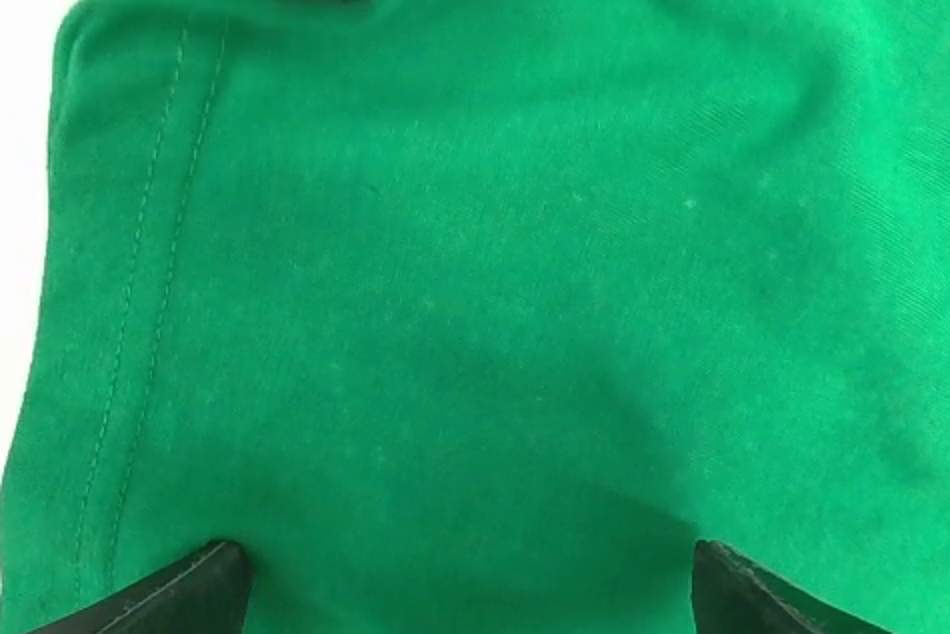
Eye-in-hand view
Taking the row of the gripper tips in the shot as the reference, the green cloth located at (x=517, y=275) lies above it.
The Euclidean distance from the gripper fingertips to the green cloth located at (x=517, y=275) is 5.4 cm.
